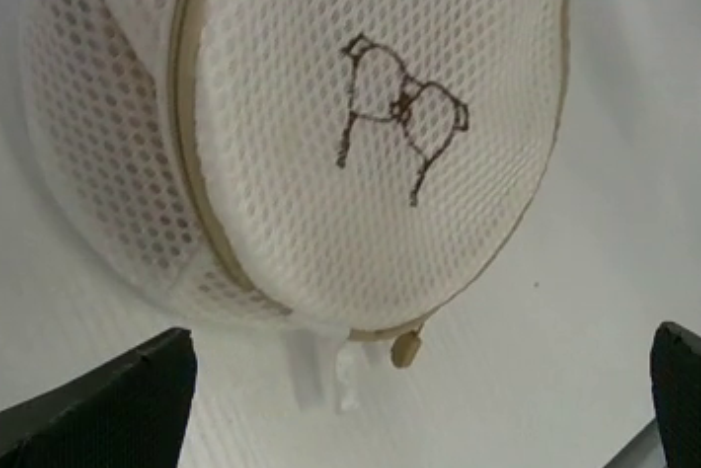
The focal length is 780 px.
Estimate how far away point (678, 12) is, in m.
0.441
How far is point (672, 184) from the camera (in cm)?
41.7
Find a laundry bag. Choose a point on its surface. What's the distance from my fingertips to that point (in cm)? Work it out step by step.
Where the fingertips would meet: pixel (414, 343), depth ≈ 14.9 cm
Laundry bag: pixel (297, 16), depth ≈ 19.9 cm
Forward = object depth − fingertip depth = 19.9 − 14.9 = 5.0 cm
Right of the fingertips ≈ -3.1 cm
Down from the fingertips ≈ -7.8 cm
Distance = √(forward² + right² + down²) = √(5.0² + (-3.1)² + (-7.8)²) = 9.8 cm
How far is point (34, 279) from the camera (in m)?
0.226
